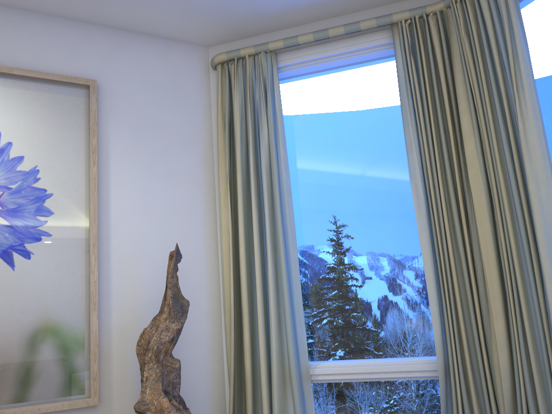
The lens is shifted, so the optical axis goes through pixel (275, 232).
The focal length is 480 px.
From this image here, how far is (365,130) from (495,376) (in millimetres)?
1239

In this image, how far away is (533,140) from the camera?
70.8 inches

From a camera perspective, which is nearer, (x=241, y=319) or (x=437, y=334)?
(x=437, y=334)

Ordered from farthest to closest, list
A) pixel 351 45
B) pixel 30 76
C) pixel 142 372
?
pixel 351 45, pixel 30 76, pixel 142 372

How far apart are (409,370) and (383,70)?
143 cm

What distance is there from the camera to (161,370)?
194cm

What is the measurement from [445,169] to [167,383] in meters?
1.49

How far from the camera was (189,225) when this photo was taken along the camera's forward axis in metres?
2.35

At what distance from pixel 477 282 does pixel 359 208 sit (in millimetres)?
624

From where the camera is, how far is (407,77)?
2.19 meters

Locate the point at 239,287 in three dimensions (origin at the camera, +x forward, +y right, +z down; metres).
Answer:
(2.31, -0.18, 0.26)

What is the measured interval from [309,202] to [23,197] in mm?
1282

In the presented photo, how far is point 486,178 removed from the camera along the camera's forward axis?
1.98 meters

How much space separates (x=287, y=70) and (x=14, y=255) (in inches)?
60.9

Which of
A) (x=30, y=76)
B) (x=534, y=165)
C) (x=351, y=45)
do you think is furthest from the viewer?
(x=351, y=45)

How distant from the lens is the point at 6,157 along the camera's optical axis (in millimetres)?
2024

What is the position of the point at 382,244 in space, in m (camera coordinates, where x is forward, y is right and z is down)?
(2.24, 0.50, 0.06)

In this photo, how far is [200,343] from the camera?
2.26m

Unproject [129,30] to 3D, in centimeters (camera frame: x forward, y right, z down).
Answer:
(238, -73, -101)

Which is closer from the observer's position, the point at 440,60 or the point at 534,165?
the point at 534,165

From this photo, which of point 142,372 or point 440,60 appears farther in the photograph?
point 440,60

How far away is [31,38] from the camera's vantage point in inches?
85.4

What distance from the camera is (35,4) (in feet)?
7.04
